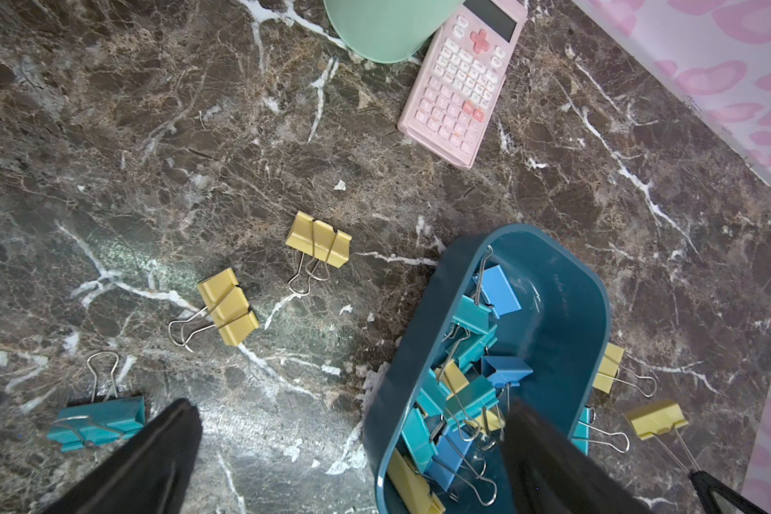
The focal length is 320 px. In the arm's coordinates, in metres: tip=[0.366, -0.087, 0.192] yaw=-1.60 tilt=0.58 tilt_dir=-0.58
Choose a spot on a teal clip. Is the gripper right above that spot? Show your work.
Teal clip: pixel (417, 436)
Going straight down, the gripper lands at: (279, 305)
Gap right in the picture ≈ 0.118 m
Gap up in the picture ≈ -0.113 m
Picture right, in the arm's axes = (cos(yaw), sin(yaw)) = (cos(-1.60), sin(-1.60)) = (-0.029, -1.000)
Picture up, in the arm's axes = (-sin(yaw), cos(yaw)) = (1.000, -0.029)
Move = gap right * picture right + gap up * picture up = 0.118 * (-0.029, -1.000) + (-0.113) * (1.000, -0.029) = (-0.116, -0.115) m
Goal = tip + move = (0.366, -0.087) + (-0.116, -0.115) = (0.250, -0.202) m
Length of the move = sqrt((-0.116)^2 + (-0.115)^2) = 0.163 m
Lined up (within 0.02 m)? 0.163 >= 0.02, so no
